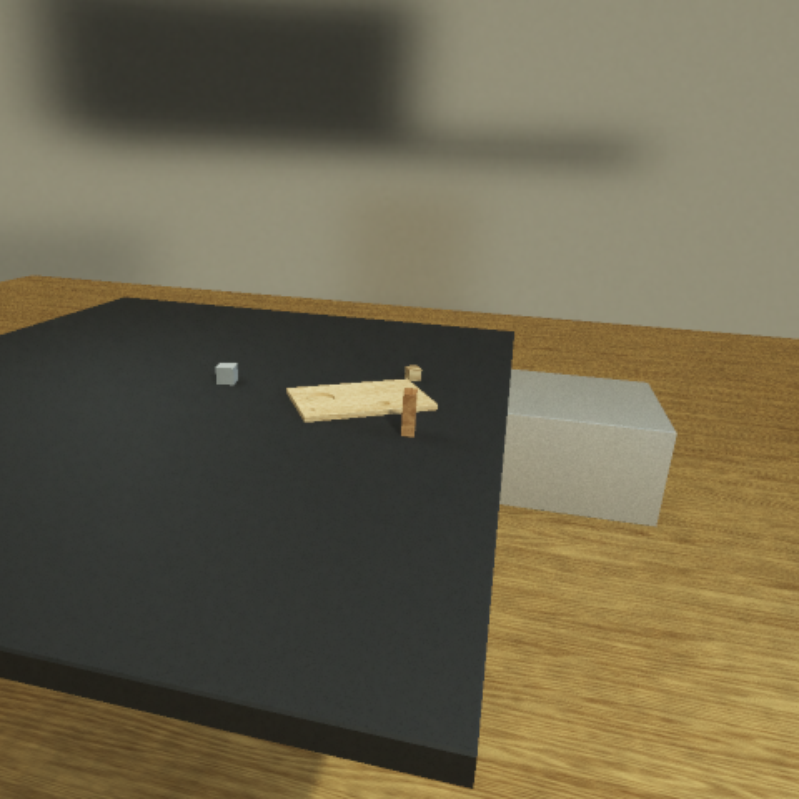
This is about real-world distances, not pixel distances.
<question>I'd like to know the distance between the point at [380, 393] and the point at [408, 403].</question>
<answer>~0.15 m</answer>
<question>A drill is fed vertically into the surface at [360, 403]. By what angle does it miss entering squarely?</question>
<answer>~1 degree</answer>
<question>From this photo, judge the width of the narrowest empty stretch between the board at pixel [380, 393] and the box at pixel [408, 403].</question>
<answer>~0.05 m</answer>
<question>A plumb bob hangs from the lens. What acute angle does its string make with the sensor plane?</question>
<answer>~20 degrees</answer>
